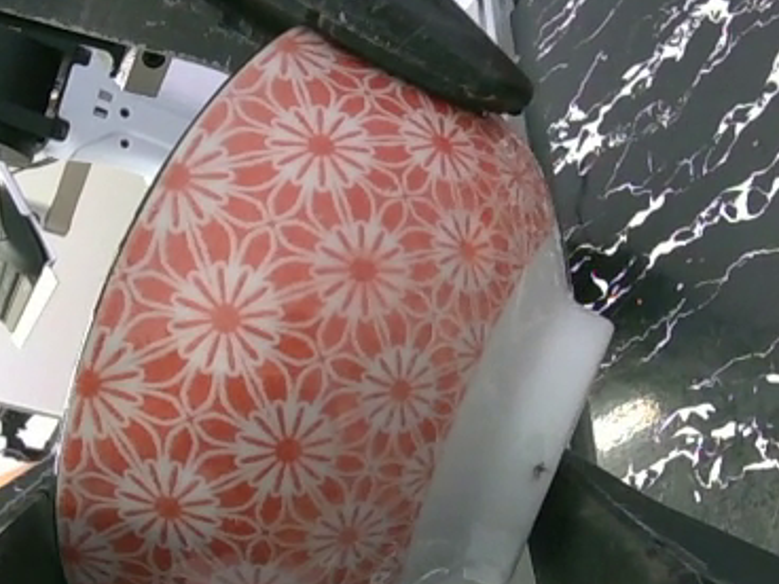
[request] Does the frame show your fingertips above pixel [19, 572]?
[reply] yes
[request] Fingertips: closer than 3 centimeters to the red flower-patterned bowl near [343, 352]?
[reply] no
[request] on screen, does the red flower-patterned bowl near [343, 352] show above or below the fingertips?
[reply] above
